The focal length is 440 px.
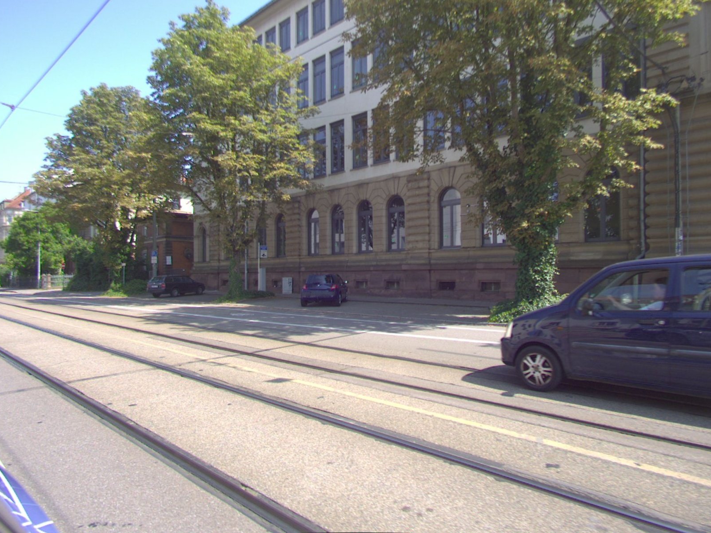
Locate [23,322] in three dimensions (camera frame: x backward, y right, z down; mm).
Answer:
(-12993, -9667, 1594)

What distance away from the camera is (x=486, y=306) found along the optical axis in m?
17.4

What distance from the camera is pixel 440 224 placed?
2207 cm

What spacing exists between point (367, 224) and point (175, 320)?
1375cm

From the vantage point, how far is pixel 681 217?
14.3 metres

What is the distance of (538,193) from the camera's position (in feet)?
41.2

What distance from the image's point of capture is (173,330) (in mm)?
11123

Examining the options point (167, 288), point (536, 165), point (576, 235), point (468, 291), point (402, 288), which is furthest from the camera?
point (167, 288)

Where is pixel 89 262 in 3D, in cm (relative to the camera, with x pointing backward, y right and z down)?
(-4185, -2501, -34)

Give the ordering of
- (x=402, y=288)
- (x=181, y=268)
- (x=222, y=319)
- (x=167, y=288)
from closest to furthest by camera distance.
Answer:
(x=222, y=319) → (x=402, y=288) → (x=167, y=288) → (x=181, y=268)

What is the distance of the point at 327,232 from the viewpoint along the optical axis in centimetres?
2719

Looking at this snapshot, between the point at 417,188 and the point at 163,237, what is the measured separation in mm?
30982

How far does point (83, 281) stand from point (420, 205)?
35355mm

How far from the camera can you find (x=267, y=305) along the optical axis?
20317 millimetres

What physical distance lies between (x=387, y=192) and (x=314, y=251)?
6853 millimetres

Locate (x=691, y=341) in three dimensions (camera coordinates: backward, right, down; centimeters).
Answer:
(-440, 336, 73)

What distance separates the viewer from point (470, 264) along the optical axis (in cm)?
2019

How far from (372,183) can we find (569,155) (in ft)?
45.9

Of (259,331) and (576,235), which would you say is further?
(576,235)

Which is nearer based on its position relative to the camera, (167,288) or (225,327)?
(225,327)

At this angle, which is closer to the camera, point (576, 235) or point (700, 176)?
point (700, 176)

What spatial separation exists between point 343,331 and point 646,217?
12039 millimetres

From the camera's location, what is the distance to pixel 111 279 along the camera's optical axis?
4249 centimetres
